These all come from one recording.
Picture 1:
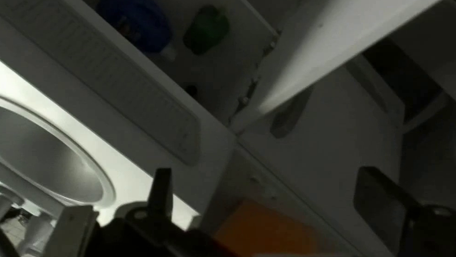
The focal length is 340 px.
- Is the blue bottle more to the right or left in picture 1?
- Left.
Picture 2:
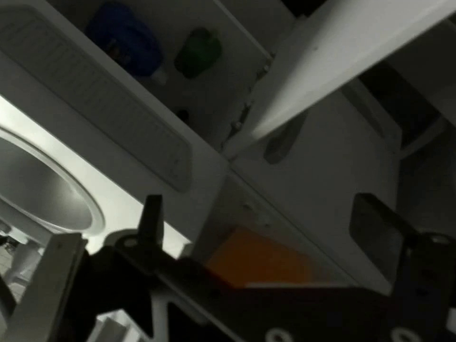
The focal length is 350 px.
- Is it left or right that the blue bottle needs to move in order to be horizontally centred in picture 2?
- Right.
